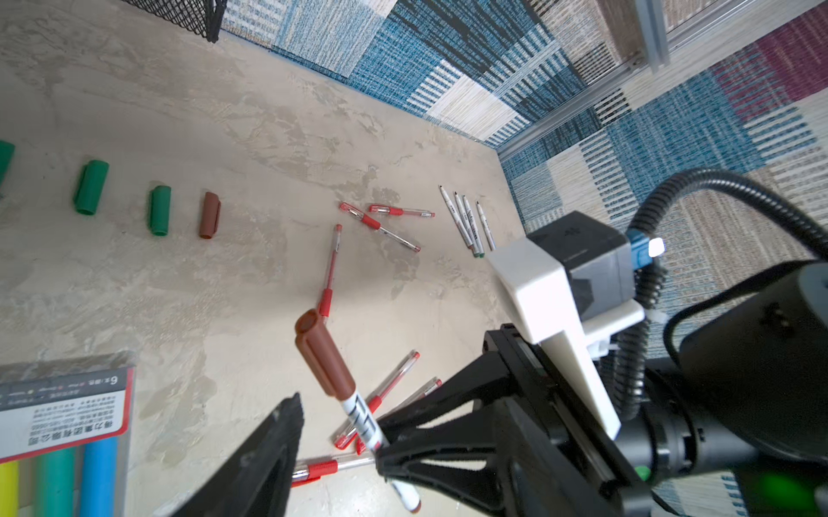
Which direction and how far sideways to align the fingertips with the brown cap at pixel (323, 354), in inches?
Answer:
1.2 inches to the left
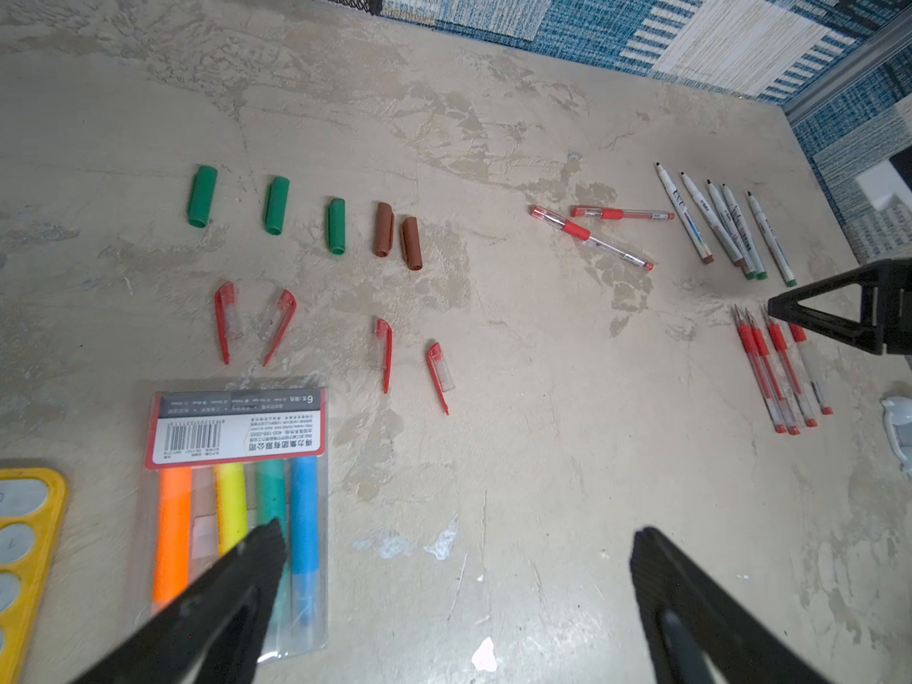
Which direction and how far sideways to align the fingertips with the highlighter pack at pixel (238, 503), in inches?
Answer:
4.9 inches to the left
